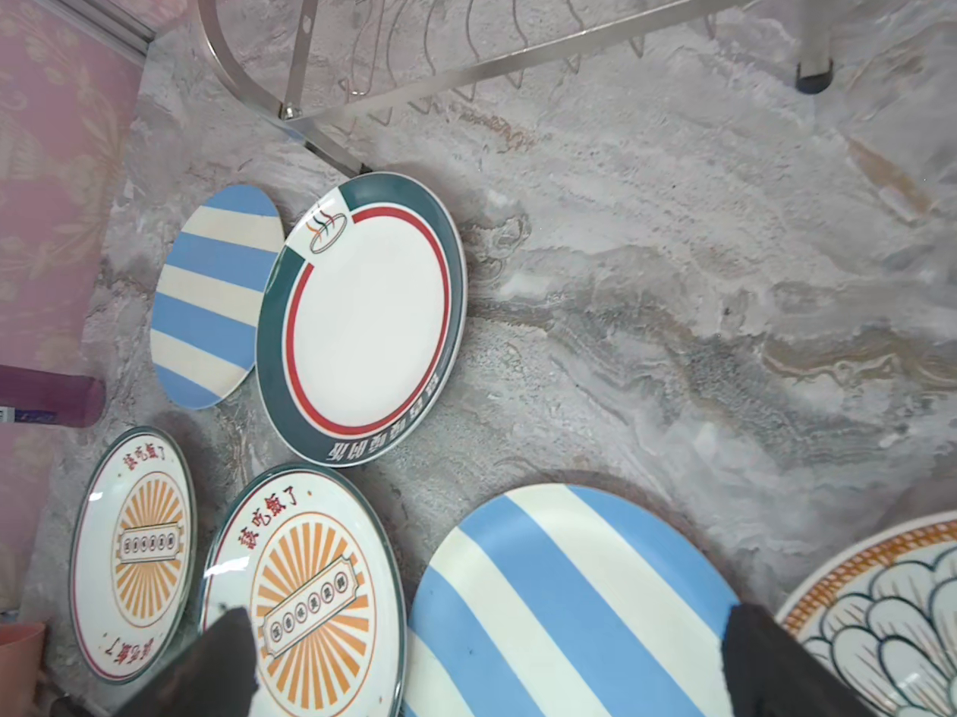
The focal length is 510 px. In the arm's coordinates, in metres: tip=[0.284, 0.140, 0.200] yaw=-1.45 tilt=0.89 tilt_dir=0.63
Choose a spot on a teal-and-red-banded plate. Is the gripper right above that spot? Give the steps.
Teal-and-red-banded plate: pixel (363, 306)
Where the gripper would land: (675, 551)
Gap right in the image: about -0.215 m
Gap up in the image: about 0.157 m
Image right, in the arm's axes = (cos(yaw), sin(yaw)) = (cos(-1.45), sin(-1.45)) = (0.121, -0.993)
Image up, in the arm's axes = (-sin(yaw), cos(yaw)) = (0.993, 0.121)
Move = gap right * image right + gap up * image up = -0.215 * (0.121, -0.993) + 0.157 * (0.993, 0.121) = (0.130, 0.232) m
Goal = tip + move = (0.284, 0.140) + (0.130, 0.232) = (0.414, 0.372) m
Distance to move = sqrt(0.130^2 + 0.232^2) = 0.266 m
Lined up (within 0.02 m)? 0.266 >= 0.02, so no
